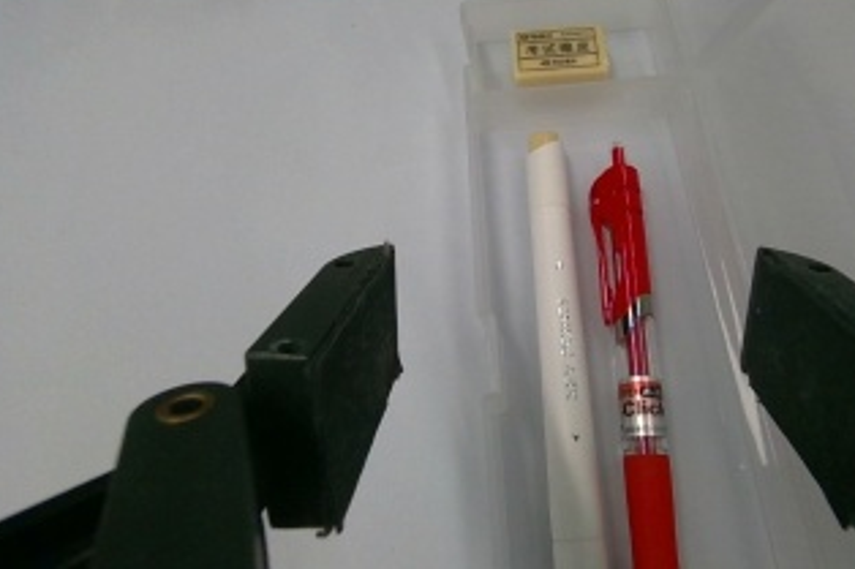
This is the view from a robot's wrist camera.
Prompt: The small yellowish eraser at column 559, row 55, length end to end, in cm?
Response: 3.2 cm

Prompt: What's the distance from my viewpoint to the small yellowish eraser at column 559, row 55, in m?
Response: 0.203 m

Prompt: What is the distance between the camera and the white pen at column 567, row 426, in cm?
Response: 15.3 cm

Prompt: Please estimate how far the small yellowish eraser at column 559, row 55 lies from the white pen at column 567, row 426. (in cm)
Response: 12.2 cm

